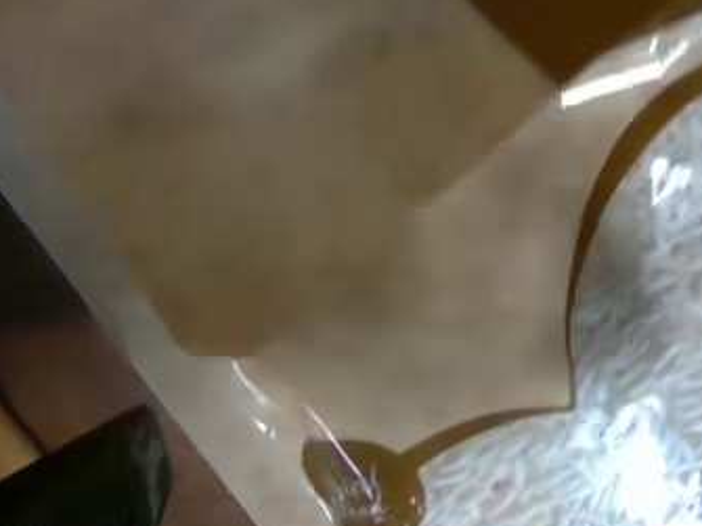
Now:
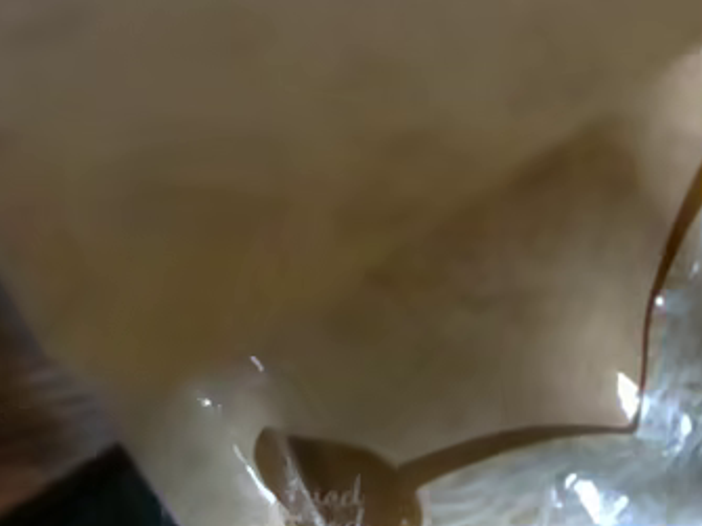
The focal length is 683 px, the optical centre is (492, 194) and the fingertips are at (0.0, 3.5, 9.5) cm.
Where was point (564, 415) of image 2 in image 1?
[517, 401]
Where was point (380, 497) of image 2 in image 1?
[391, 480]
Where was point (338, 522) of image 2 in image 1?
[364, 507]
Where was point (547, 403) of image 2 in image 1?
[502, 393]
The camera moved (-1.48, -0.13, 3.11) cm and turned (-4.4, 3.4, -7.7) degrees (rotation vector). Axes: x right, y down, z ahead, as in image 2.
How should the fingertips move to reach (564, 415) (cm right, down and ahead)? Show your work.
In image 1: (517, 401)
Lens distortion: small
Corrected for the turn = (517, 401) rotated by (4.4, -3.4, 7.7) degrees = (453, 344)
Shift in x = 453 - 564 = -111 px
Pixels from centre = 453 - 492 = -39 px
Depth = (focal length · move right - pixels from centre · move ahead) / shift = (683 · (-1.48) - (-39) · 3.11) / (-111) = (-1010.84 - (-121.29)) / (-111) = -889.55 / (-111) = 8.0 cm
Right of the camera = (x - centre x) · depth / focal length = (564 - 492) · 8.0 / 683 = 0.8 cm
Down from the camera = (y - centre y) · depth / focal length = (415 - 194) · 8.0 / 683 = 2.6 cm
From the fingertips = (right, down, depth) - fingertips = (0.8, 2.6, 8.0) - (0.0, 3.5, 9.5) = (0.8, -0.9, -1.5) cm
Would closing now pinch that exact spot? maybe
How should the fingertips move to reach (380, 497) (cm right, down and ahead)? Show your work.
In image 1: (391, 480)
Lens distortion: small
Corrected for the turn = (391, 480) rotated by (4.4, -3.4, 7.7) degrees = (319, 405)
Shift in y = 405 - 497 = -92 px
Pixels from centre = 405 - 194 = 211 px
Depth = (focal length · move down - pixels from centre · move ahead) / shift = (683 · (-0.13) - 211 · 3.11) / (-92) = (-88.79 - 656.21) / (-92) = -745 / (-92) = 8.1 cm
Right of the camera = (x - centre x) · depth / focal length = (380 - 492) · 8.1 / 683 = -1.3 cm
Down from the camera = (y - centre y) · depth / focal length = (497 - 194) · 8.1 / 683 = 3.6 cm
From the fingertips = (right, down, depth) - fingertips = (-1.3, 3.6, 8.1) - (0.0, 3.5, 9.5) = (-1.3, 0.1, -1.4) cm
Would closing now pinch that exact spot? yes
